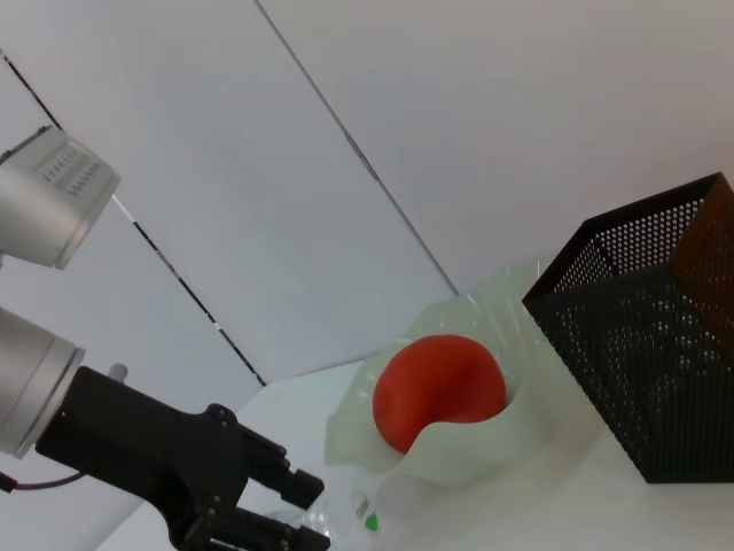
The distance from the camera to pixel (323, 99) is 60.2 centimetres.
Checking pixel (195, 317) against pixel (212, 21), the one with less depth is pixel (212, 21).
Looking through the camera, pixel (87, 525) is about 80.5 centimetres away.
Pixel (279, 373) sits 90.9 centimetres from the camera.
Between pixel (195, 317) and pixel (279, 373), the distance is 13.3 centimetres.
The estimated depth of pixel (506, 294) from the camera is 54.5 centimetres.
